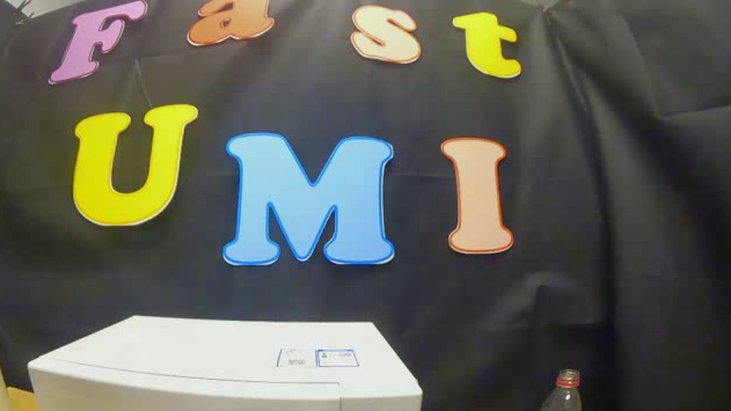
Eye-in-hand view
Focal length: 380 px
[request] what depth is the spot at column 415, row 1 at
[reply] about 945 mm
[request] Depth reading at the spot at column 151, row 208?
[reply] about 713 mm
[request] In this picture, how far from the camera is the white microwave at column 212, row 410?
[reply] about 247 mm
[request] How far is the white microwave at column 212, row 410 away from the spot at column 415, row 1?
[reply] about 1154 mm
